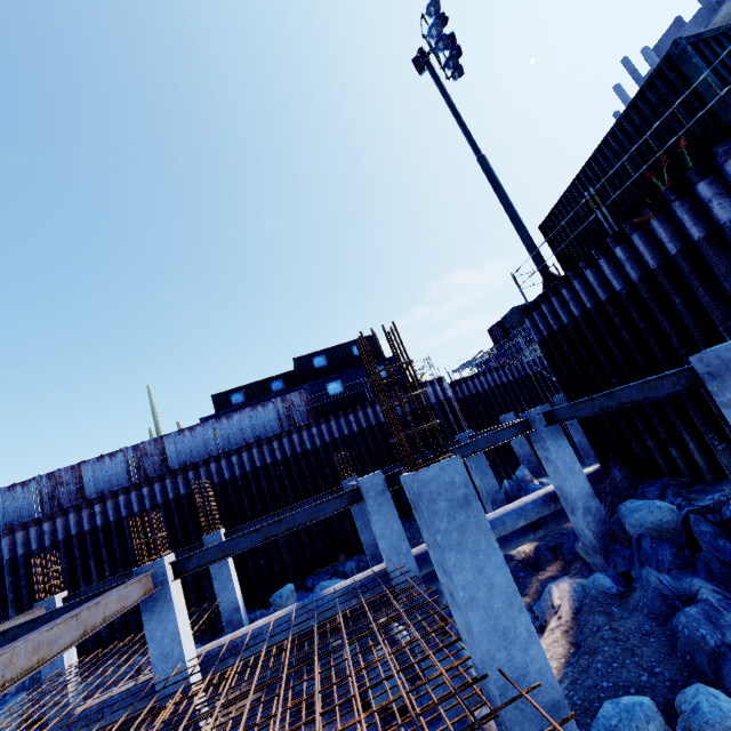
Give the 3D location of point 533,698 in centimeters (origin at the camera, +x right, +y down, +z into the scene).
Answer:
(162, 320, 351)

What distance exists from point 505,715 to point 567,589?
636cm

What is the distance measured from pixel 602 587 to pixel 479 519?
639 centimetres

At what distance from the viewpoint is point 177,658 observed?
23.7 ft

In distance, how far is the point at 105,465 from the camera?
55.9 feet

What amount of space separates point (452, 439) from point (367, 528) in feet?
26.4

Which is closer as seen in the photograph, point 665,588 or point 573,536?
point 665,588

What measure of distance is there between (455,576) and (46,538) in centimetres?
1938

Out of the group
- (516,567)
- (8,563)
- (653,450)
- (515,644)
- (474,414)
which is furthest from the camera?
(474,414)

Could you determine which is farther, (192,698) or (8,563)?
(8,563)

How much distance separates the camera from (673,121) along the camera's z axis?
26.0 feet

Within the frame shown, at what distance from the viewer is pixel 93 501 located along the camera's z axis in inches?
638

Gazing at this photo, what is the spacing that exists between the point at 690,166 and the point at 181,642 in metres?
14.3

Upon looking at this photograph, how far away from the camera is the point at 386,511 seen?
28.2 ft

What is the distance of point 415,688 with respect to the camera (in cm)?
382

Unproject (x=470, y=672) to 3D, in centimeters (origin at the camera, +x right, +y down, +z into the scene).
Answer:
(229, 673, 802)

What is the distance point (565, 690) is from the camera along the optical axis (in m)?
6.36

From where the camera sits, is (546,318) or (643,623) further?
(546,318)

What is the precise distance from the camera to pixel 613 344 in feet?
31.7

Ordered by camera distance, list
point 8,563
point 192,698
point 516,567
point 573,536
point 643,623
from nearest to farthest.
point 643,623, point 192,698, point 573,536, point 516,567, point 8,563

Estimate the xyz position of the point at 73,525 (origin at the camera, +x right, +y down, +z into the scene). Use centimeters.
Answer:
(-1262, 694, 1580)

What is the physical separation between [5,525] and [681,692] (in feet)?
82.4

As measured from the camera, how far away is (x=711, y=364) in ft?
17.9
